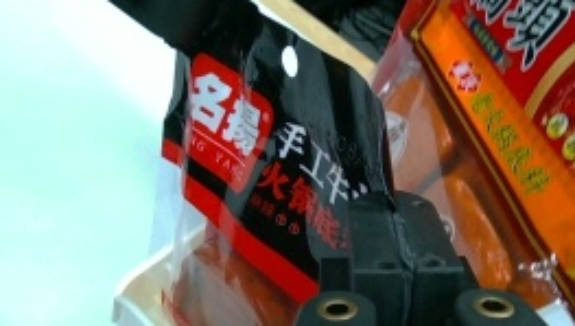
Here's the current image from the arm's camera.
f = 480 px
**Could you tell me how far apart the spot at pixel [31, 147] and the spot at pixel [333, 22] really are?**
66.2 inches

**Could you tell me how far apart the spot at pixel [320, 200] and the spot at pixel [239, 178] really are?**
1.2 inches

**Could you tell me how far apart the spot at pixel [506, 224] and the spot at pixel [215, 204] really are?**
4.2 inches

**What's the camera's distance to the spot at pixel [320, 200]?**
4.8 inches

**I'm trying to figure out how much farther back the spot at pixel [36, 158] is than the spot at pixel [215, 204]. Any idea?**
6.8 inches

**Ranking the spot at pixel [239, 178] and the spot at pixel [333, 22] by distance from the camera, which comes out farther?**
The spot at pixel [333, 22]

